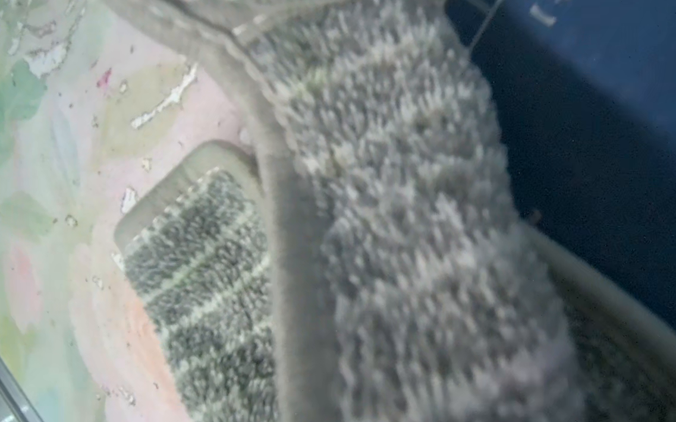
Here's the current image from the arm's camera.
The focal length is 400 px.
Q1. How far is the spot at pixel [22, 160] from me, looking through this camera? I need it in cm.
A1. About 19.4 centimeters from the camera.

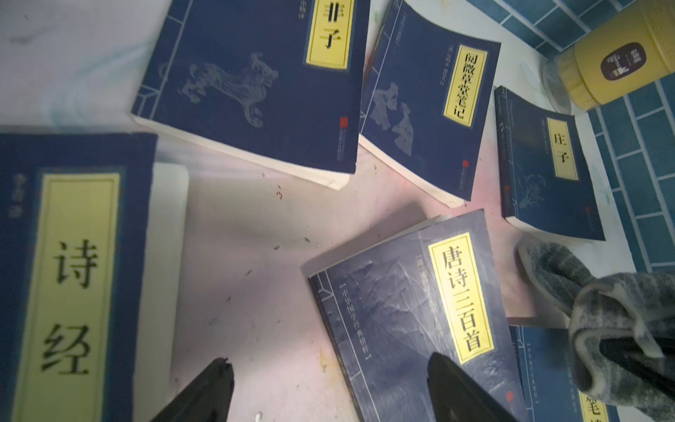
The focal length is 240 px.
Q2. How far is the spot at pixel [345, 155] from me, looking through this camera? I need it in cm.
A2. About 15.8 centimeters from the camera.

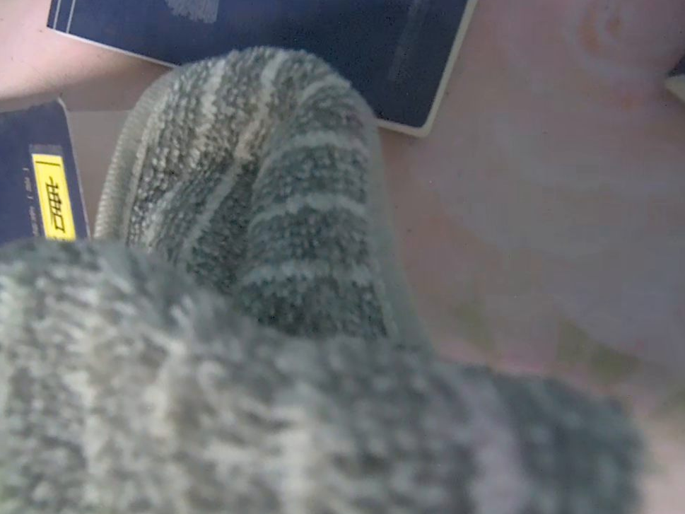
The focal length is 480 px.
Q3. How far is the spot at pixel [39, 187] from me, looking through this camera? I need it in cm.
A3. About 14.3 centimeters from the camera.

